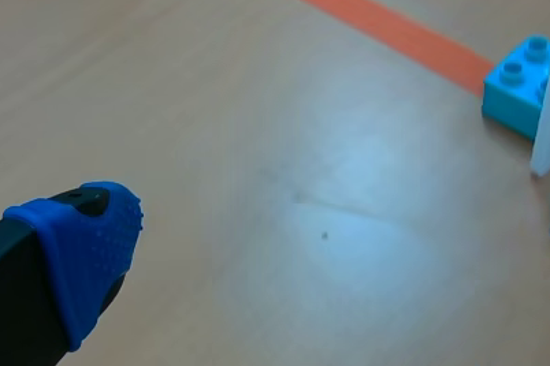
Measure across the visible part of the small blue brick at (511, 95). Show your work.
Actual size ~ 3.6 cm
Opposite edges: (505, 126), (524, 40)
Size in the image = sqrt((524 - 505)**2 + (126 - 40)**2) = 88 px
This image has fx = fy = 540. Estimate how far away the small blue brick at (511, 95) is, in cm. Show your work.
Depth = focal length * actual size / size in the image = 540 * 3.6 / 88 = 22.1 cm
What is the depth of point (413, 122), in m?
0.227
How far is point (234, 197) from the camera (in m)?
0.222
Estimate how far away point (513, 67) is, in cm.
21.1
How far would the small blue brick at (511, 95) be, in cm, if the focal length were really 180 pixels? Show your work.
Depth = focal length * actual size / size in the image = 180 * 3.6 / 88 = 7.4 cm
